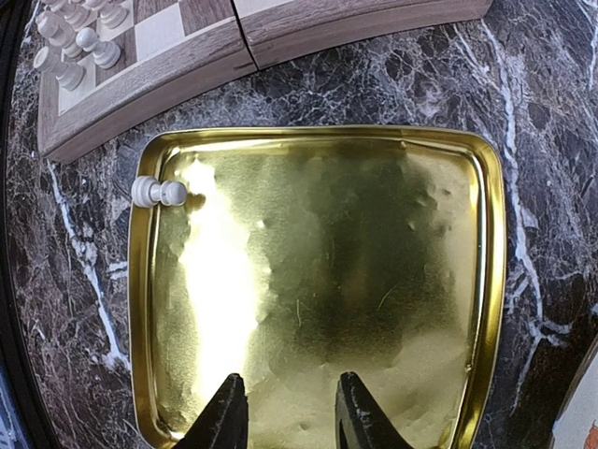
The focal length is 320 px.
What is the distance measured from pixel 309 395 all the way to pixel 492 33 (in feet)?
0.73

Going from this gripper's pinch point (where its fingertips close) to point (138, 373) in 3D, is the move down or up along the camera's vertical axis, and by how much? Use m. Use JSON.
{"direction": "down", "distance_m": 0.027}

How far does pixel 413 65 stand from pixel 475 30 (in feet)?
0.17

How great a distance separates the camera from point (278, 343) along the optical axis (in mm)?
143

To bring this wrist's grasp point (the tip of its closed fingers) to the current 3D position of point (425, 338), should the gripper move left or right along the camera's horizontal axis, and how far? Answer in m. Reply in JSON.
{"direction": "right", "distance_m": 0.062}

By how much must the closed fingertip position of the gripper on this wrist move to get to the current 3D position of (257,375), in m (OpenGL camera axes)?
(-0.016, -0.021, -0.050)

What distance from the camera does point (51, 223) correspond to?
6.88 inches

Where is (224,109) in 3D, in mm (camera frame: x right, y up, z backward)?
(-35, 61, -160)

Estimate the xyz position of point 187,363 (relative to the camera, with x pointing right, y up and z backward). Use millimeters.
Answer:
(-53, -71, -149)

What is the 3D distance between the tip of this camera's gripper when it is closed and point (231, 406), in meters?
0.03

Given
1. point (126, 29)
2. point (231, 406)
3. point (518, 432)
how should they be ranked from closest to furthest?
point (231, 406)
point (518, 432)
point (126, 29)

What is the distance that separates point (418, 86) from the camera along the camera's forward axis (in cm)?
14.4

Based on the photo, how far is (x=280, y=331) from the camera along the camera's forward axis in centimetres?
14.3

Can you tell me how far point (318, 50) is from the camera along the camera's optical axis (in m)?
0.15

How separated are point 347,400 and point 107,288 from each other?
149mm

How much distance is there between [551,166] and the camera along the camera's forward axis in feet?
0.42

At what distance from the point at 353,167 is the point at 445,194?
0.04m

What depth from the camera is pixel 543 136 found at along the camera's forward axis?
0.13m

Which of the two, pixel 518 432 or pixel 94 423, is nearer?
pixel 518 432

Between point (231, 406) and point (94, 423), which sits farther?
point (94, 423)

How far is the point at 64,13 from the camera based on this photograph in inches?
5.70

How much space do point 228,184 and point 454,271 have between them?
0.12m

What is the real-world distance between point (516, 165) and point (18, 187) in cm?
33.0

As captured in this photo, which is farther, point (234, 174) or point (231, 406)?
point (234, 174)

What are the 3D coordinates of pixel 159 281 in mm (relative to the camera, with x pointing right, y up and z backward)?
(-68, -29, -155)

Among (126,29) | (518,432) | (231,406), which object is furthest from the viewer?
(126,29)

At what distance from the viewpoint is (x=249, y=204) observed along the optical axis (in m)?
0.15
